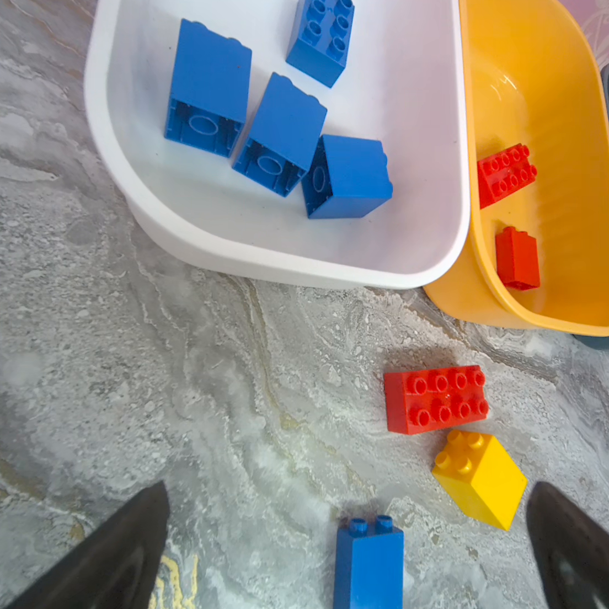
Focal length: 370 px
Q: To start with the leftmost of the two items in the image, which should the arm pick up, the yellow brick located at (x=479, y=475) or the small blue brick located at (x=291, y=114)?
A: the small blue brick
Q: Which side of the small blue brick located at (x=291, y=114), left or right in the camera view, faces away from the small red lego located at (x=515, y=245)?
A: left
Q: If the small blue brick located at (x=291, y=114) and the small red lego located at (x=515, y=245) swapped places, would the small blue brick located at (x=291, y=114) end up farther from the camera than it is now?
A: yes
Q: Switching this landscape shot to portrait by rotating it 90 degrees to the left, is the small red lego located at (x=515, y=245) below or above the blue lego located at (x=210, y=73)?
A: above
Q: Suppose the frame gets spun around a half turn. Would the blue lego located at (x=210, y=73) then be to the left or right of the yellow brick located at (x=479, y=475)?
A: right
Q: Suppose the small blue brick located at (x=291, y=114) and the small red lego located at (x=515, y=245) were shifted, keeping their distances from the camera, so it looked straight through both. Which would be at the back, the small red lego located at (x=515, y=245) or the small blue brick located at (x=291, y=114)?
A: the small red lego
